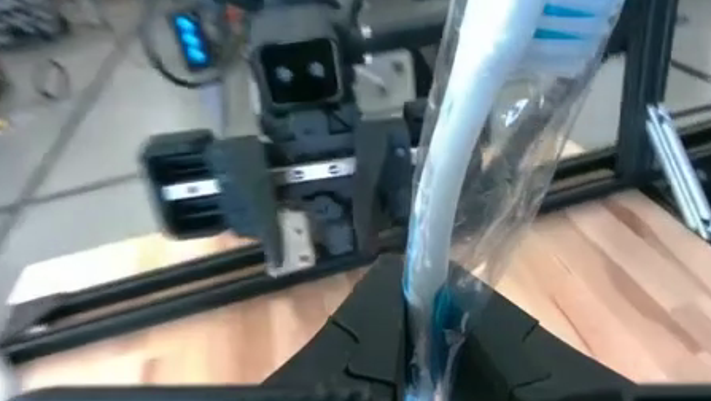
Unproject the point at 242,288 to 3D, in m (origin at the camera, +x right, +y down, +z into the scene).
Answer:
(-0.124, 0.097, 0.573)

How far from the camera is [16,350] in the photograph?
552 millimetres

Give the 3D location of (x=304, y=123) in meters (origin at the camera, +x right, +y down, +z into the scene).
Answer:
(-0.031, -0.047, 0.314)

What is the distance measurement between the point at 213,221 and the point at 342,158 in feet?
0.293

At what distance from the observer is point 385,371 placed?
0.062 m

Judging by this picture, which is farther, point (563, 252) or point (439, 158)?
point (563, 252)

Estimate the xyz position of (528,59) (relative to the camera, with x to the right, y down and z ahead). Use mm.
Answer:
(26, -21, 74)

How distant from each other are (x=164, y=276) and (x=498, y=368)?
59.1cm

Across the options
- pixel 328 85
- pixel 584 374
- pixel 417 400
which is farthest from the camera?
pixel 328 85

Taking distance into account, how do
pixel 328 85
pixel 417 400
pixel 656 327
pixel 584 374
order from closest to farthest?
pixel 584 374, pixel 417 400, pixel 328 85, pixel 656 327

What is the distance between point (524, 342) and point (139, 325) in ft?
1.880

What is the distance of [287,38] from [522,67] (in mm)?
246

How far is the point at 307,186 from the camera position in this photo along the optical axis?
32.3cm

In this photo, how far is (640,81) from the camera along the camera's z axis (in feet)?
1.775

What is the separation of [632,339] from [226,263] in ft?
1.404

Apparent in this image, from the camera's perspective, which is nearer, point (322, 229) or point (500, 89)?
point (500, 89)

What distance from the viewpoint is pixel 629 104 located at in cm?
56.3

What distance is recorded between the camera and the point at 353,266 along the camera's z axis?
586 mm

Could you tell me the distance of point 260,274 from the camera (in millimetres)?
583

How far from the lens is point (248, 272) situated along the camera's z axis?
1.923 feet

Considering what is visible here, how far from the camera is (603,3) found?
0.072 m

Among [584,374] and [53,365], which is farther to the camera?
[53,365]

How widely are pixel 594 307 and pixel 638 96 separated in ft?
0.787
